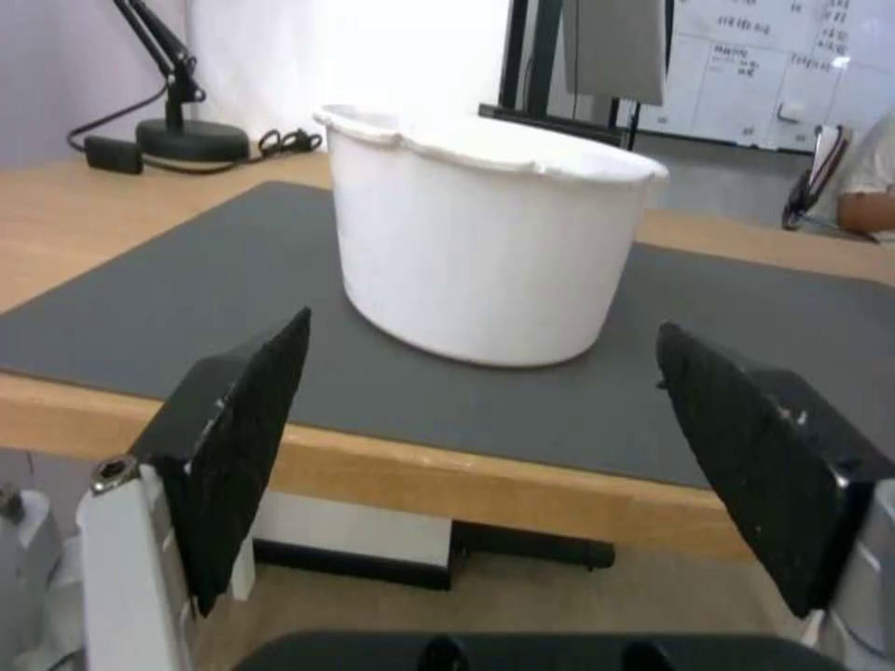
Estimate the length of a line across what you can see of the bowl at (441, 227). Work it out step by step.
Real span: about 18.5 cm
Edge pixels: (333, 198), (621, 276)
Apparent span = sqrt((621 - 333)^2 + (276 - 198)^2) = 298 px
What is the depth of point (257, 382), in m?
0.103
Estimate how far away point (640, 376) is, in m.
0.299
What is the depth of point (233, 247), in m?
0.382
